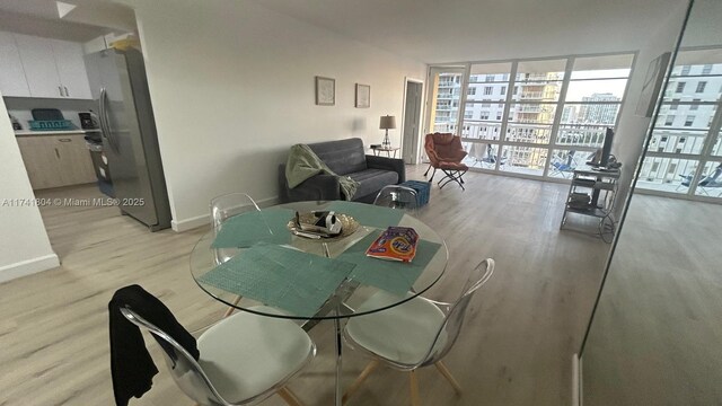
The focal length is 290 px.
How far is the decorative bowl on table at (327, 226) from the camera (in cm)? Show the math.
Endpoints: (287, 224), (358, 224)
True size ~ 38.4 cm
Size in the image = 358 - 287 = 71 px
Distance from the camera = focal length * true size / size in the image = 290 * 38.4 / 71 = 156.8 cm
